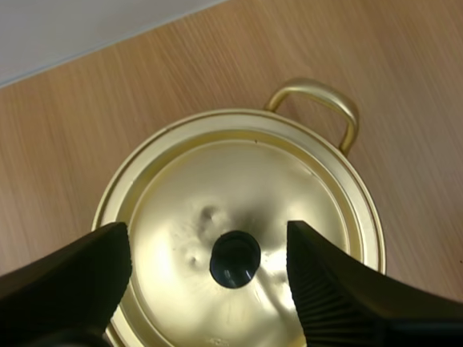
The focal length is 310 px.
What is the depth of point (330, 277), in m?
0.079
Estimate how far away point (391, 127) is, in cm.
24.9
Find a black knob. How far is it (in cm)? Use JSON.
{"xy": [235, 259], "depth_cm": 15.8}
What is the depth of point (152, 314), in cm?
18.4
